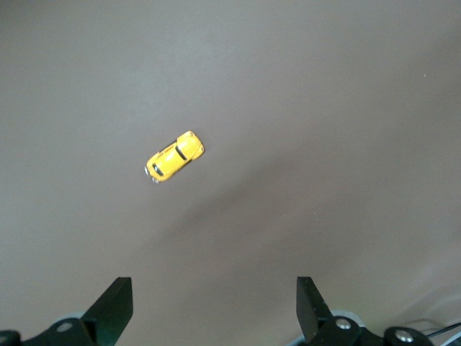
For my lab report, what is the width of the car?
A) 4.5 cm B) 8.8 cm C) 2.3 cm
A) 4.5 cm
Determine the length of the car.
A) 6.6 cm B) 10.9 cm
B) 10.9 cm
